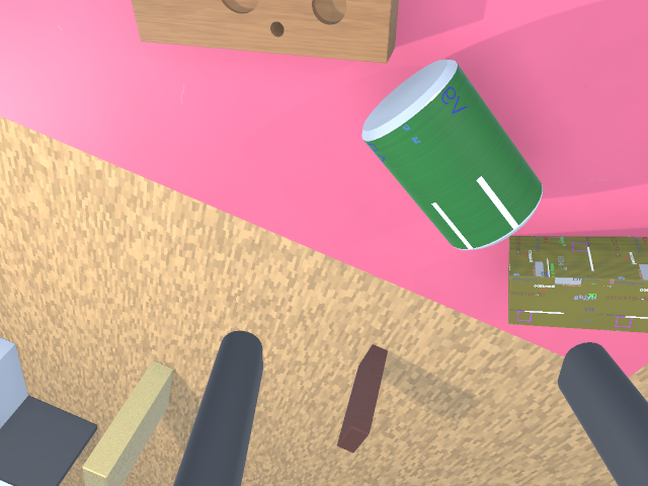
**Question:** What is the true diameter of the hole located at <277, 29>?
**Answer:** Roughly 9mm

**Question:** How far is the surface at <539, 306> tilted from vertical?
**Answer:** Roughly 90 deg

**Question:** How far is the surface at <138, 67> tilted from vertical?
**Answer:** Roughly 90 deg

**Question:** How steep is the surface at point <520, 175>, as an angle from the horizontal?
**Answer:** Roughly 68 deg

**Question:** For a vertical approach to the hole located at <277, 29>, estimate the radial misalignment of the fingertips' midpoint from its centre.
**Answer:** Roughly 120mm

